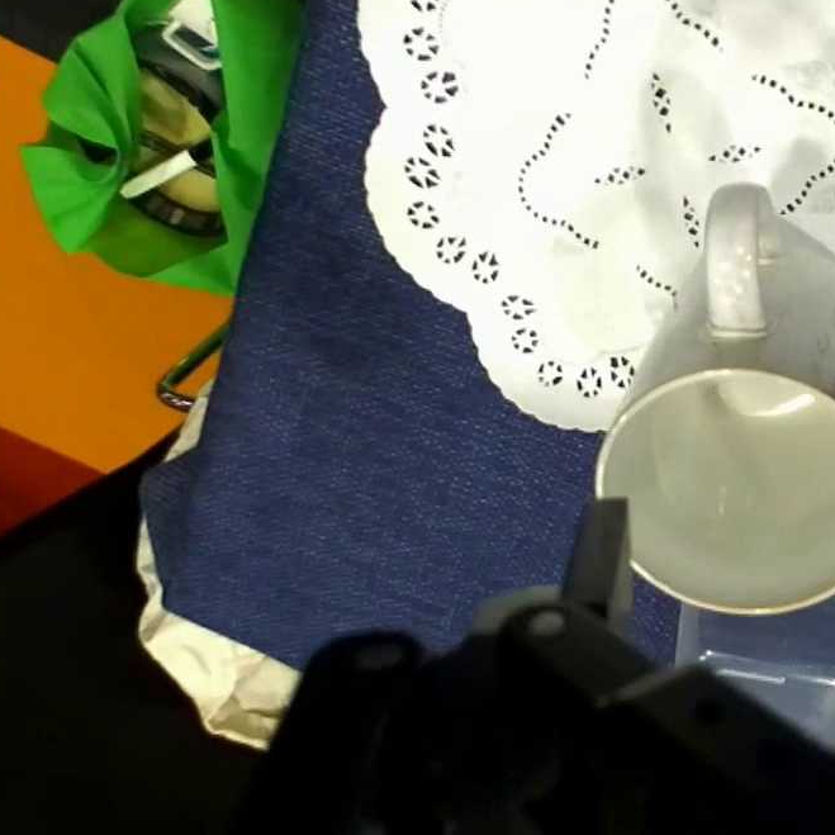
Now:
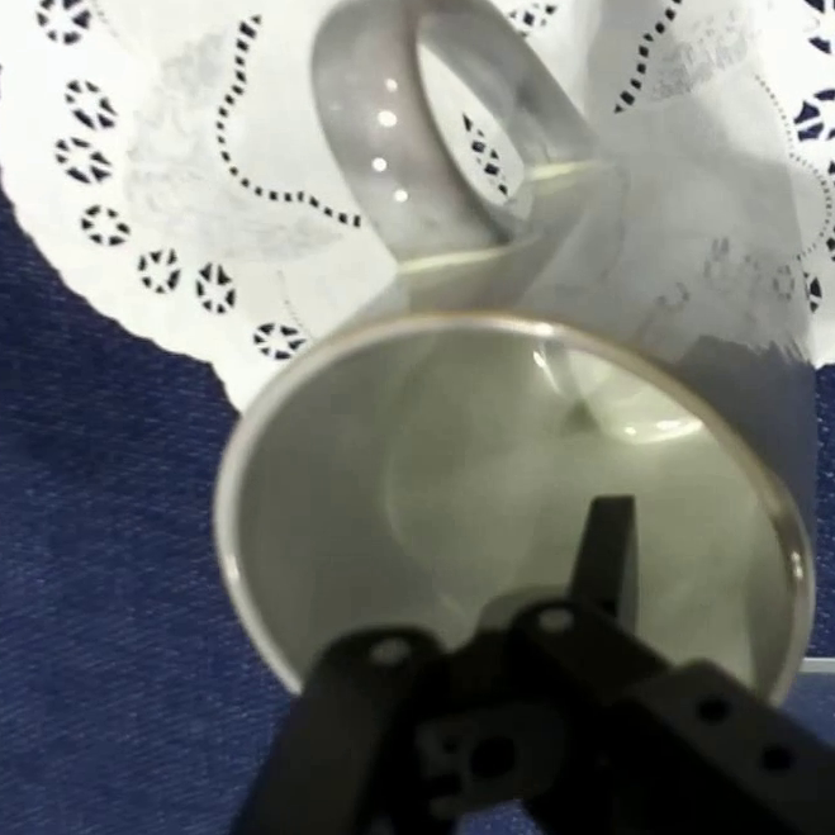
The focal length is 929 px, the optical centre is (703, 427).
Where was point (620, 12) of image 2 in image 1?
[799, 160]
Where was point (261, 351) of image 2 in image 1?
[504, 311]
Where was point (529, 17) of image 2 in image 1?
[742, 151]
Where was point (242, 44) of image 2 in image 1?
[554, 128]
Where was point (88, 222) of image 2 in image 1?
[412, 210]
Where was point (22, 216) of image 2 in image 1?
[370, 199]
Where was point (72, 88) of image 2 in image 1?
[430, 128]
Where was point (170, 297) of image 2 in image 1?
[452, 266]
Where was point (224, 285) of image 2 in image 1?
[492, 267]
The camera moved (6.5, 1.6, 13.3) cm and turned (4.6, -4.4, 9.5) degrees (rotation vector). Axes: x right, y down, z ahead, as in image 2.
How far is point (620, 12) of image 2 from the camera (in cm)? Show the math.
Match in image 1: (799, 160)
Lens distortion: small
Corrected for the turn = (799, 160) rotated by (-4.6, 4.4, -9.5) degrees = (830, 219)
Shift in x = 830 - 620 = 210 px
Pixels from centre = 830 - 703 = 127 px
Depth = (focal length · move right - pixels from centre · move ahead) / shift = (929 · 6.5 - 127 · 13.3) / 210 = (6038.5 - 1689.1) / 210 = 4349.4 / 210 = 20.7 cm
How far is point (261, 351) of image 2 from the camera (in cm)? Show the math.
Match in image 1: (504, 311)
Lens distortion: small
Corrected for the turn = (504, 311) rotated by (-4.6, 4.4, -9.5) degrees = (568, 415)
Shift in x = 568 - 261 = 307 px
Pixels from centre = 568 - 703 = -135 px
Depth = (focal length · move right - pixels from centre · move ahead) / shift = (929 · 6.5 - (-135) · 13.3) / 307 = (6038.5 - (-1795.5)) / 307 = 7834 / 307 = 25.5 cm
